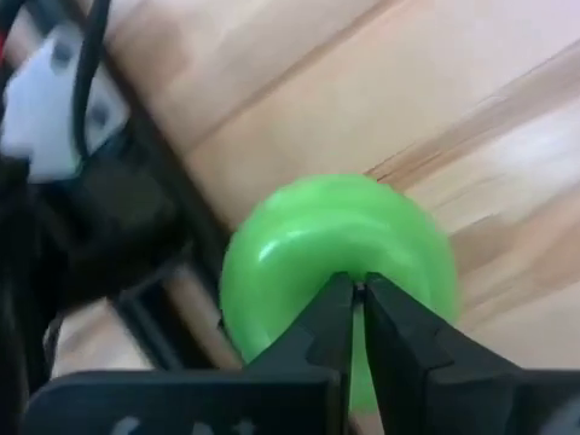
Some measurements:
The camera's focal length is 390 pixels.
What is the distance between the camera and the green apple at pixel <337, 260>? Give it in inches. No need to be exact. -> approximately 4 in
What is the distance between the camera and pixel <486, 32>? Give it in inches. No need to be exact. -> approximately 6 in
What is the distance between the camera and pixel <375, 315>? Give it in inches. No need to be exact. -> approximately 3 in
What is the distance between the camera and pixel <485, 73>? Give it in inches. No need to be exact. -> approximately 6 in
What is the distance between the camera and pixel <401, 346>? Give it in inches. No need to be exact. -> approximately 3 in
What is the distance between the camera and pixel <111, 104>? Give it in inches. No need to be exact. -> approximately 7 in
